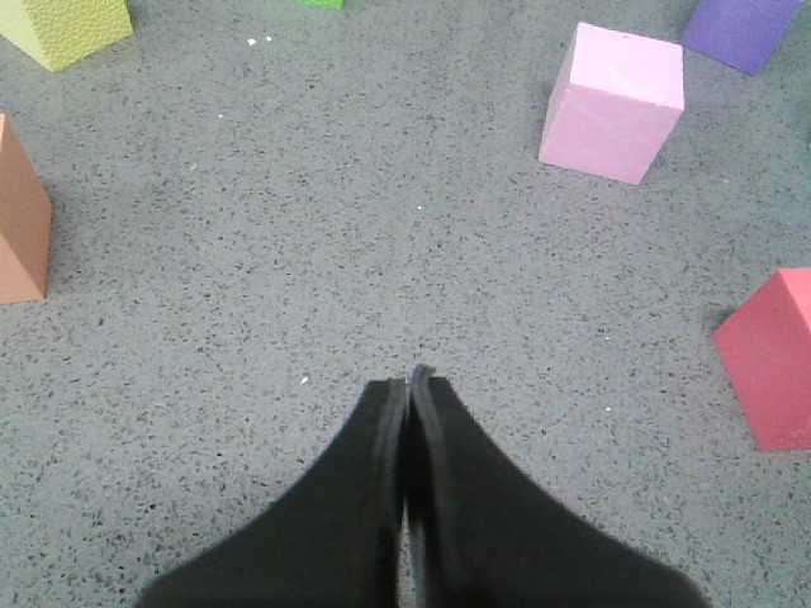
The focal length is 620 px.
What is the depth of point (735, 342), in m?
0.303
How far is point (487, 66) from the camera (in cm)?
43.3
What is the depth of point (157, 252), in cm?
31.5
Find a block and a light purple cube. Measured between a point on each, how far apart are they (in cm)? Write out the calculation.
Block: at (615, 108), depth ≈ 34.0 cm
Light purple cube: at (736, 32), depth ≈ 44.4 cm
Difference in the image plane ≈ 14.5 cm
Depth difference = 44.4 - 34.0 = 10.4 cm
Distance = sqrt(difference in the image plane^2 + depth difference^2) = sqrt(14.5^2 + 10.4^2) = 17.8 cm
